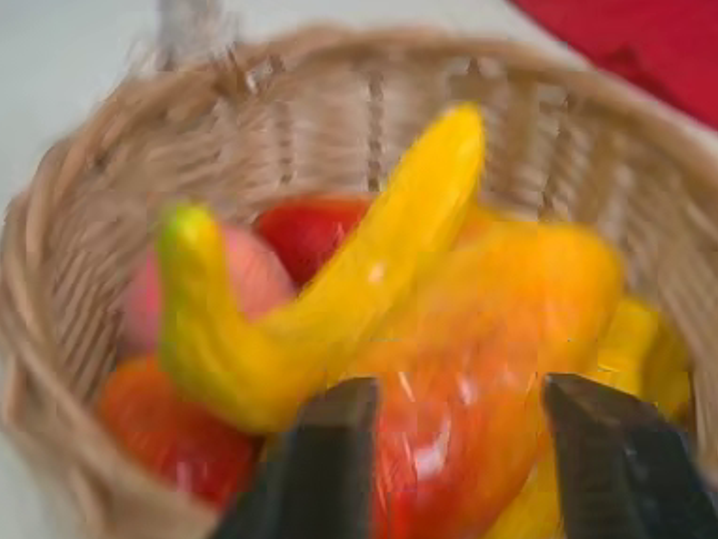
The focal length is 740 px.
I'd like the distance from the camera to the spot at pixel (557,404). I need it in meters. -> 0.093 m
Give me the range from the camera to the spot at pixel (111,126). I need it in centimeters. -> 21.3 cm
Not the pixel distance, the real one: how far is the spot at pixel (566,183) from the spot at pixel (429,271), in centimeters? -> 9.4 cm
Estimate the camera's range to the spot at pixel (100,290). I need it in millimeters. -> 210 mm
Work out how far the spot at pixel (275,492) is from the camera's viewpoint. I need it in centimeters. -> 6.9 cm
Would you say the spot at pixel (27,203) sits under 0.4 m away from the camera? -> yes
